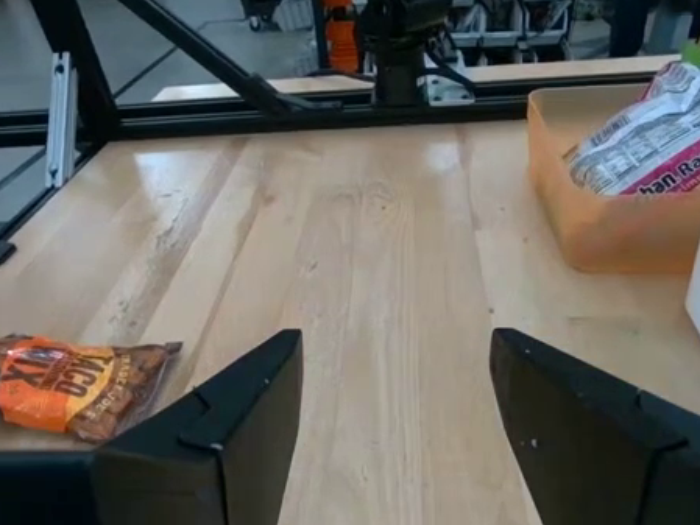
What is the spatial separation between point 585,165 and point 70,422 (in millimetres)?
384

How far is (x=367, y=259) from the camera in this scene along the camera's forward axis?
1.273ft

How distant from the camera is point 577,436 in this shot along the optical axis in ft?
0.24

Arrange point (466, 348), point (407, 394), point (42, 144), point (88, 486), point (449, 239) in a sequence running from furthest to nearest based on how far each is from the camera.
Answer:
1. point (42, 144)
2. point (449, 239)
3. point (466, 348)
4. point (407, 394)
5. point (88, 486)

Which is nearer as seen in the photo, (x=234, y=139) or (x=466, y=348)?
(x=466, y=348)

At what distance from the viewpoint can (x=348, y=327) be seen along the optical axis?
0.33m

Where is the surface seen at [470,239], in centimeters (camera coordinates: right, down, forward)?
(9.4, -1.8, 39.7)

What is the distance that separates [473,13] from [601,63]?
151.5 centimetres

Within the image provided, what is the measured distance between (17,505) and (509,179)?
1.534ft

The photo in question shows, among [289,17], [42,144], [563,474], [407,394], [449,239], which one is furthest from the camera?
[289,17]

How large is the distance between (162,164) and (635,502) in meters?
0.56

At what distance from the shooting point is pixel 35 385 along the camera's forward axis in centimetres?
28.6

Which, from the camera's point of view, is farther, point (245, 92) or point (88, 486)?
point (245, 92)

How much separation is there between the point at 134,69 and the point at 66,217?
315.1 cm

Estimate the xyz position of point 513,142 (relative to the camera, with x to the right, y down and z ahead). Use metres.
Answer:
(0.169, -0.124, 0.518)

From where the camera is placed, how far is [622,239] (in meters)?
0.33

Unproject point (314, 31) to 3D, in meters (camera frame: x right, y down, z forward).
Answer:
(-0.176, -1.131, 2.456)

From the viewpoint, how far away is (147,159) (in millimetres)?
568

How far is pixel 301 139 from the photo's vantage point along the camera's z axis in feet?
1.87

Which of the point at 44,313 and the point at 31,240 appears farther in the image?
the point at 31,240

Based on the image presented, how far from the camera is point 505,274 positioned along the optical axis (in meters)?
0.36

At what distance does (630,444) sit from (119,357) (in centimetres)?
31.0

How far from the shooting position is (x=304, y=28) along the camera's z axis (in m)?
2.54
